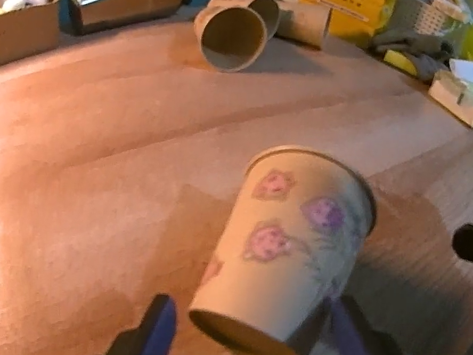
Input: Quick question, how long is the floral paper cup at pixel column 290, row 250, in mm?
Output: 93 mm
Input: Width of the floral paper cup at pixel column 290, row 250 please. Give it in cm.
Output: 5.4 cm
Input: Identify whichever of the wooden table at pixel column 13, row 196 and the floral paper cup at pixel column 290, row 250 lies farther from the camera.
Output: The wooden table
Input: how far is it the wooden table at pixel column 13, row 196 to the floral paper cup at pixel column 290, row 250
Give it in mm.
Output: 182 mm
